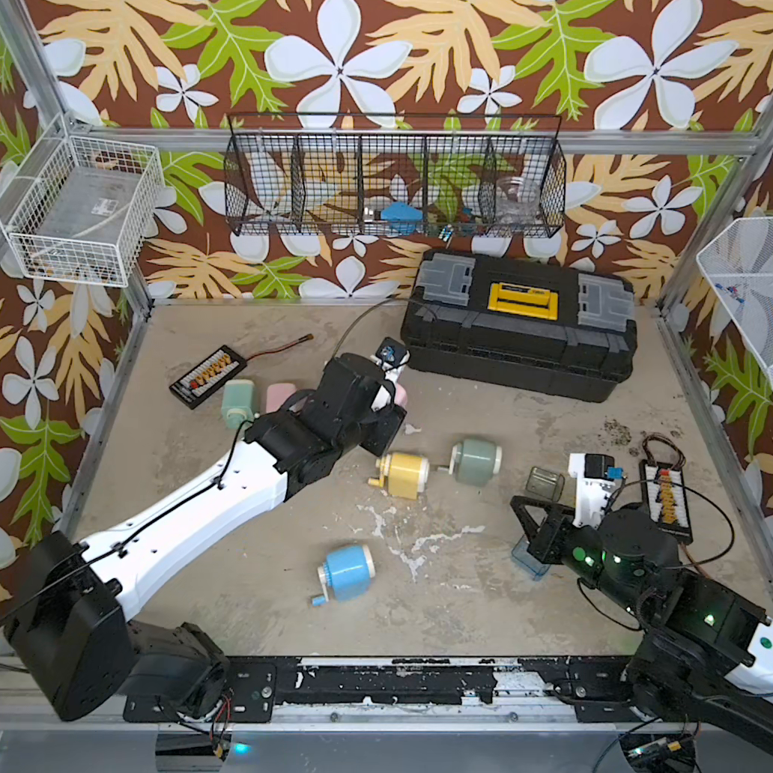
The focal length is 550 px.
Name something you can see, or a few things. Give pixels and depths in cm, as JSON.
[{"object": "black base rail", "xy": [257, 687], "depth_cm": 75.8}, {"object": "black plastic toolbox", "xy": [561, 326], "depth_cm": 94.6}, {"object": "black wire basket", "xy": [338, 174], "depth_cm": 100.0}]
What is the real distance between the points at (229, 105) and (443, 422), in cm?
67.1
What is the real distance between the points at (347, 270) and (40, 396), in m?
0.628
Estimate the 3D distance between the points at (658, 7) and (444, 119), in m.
0.343
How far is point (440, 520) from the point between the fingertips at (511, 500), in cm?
19.5
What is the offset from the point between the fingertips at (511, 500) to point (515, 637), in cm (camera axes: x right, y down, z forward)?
1.8, 21.5, 5.3
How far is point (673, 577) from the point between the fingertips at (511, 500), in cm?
22.3
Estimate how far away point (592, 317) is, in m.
0.954
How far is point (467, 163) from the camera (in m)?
0.967
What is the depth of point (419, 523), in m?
0.911
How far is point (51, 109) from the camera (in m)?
0.893
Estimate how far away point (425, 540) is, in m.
0.893
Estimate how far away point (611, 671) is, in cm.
77.4
